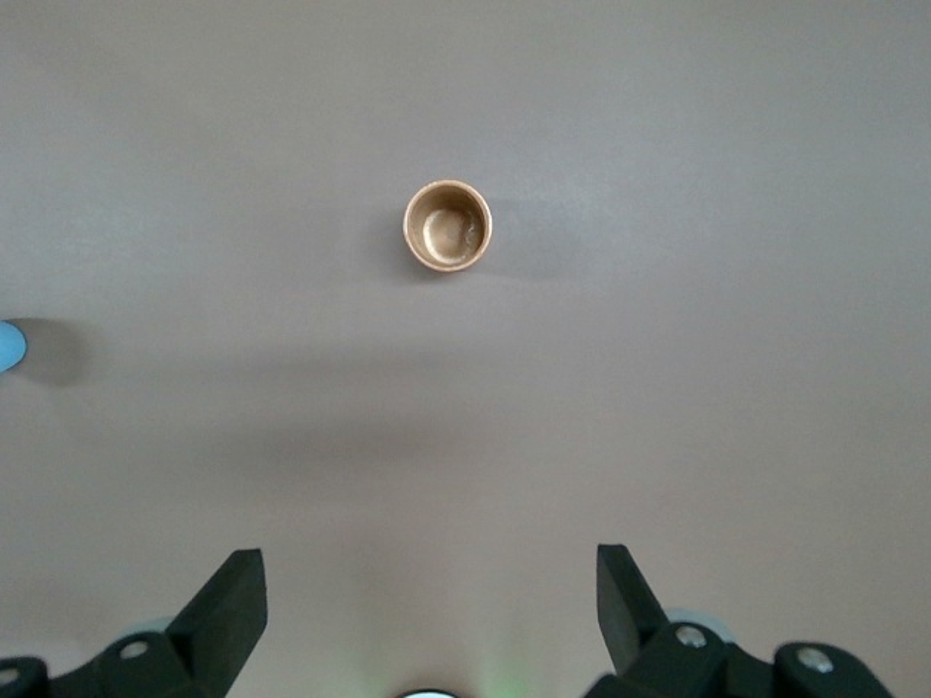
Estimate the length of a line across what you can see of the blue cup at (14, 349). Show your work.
True size ~ 4.7 cm
Edges: (14, 325), (14, 365)
Apparent size = 365 - 325 = 40 px
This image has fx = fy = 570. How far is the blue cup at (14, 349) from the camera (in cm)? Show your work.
Distance = focal length * true size / apparent size = 570 * 4.7 / 40 = 67.0 cm
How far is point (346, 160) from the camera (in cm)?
62.0
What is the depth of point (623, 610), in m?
0.121
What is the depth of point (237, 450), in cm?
67.2
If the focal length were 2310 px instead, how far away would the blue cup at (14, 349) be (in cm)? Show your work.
Distance = focal length * true size / apparent size = 2310 * 4.7 / 40 = 271.4 cm
